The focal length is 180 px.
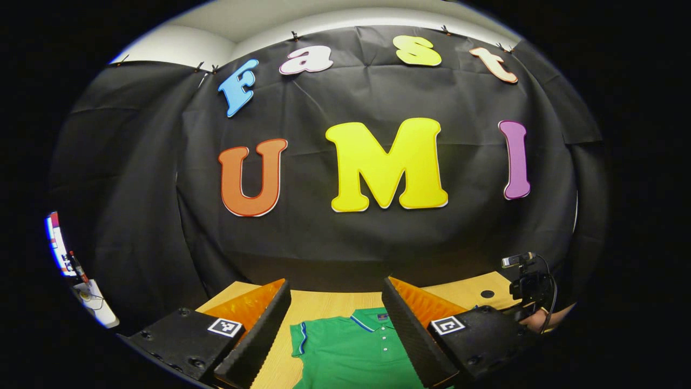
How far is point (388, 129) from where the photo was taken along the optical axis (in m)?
0.431

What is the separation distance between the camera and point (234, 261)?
57.3 cm

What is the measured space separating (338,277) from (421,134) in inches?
22.33

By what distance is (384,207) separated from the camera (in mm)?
463

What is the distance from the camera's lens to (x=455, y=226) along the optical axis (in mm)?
445

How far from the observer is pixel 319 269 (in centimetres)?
52.2

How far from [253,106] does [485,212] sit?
879 millimetres

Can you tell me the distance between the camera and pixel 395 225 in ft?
1.538

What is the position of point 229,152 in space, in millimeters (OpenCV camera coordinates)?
(-414, -178, 502)

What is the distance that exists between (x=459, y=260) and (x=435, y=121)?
1.691 ft

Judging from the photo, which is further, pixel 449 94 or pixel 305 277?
pixel 305 277

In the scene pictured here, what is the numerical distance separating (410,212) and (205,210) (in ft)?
2.539

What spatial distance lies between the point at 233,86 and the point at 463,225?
1.029m

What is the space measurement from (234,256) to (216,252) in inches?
5.06

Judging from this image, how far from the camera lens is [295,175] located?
19.09 inches

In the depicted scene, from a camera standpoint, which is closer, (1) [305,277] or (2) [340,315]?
(2) [340,315]

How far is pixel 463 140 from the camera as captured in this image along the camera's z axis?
0.402 metres

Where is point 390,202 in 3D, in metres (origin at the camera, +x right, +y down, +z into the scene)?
(0.125, 0.018, 0.459)

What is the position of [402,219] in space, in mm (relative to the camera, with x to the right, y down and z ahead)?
(163, 73, 464)

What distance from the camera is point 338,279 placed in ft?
1.707
